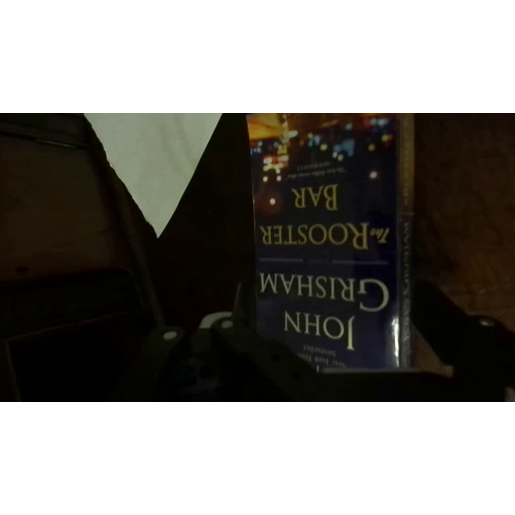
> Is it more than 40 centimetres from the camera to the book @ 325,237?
nope
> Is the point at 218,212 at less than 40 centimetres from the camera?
yep
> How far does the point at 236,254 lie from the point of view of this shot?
30.1 centimetres
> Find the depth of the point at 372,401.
8.0 centimetres
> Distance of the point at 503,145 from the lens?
17.6 centimetres
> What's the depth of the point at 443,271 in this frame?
20.0 centimetres
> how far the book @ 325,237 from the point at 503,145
10.8 centimetres
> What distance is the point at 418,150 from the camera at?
20.2 centimetres
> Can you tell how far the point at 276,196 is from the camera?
21.9 centimetres
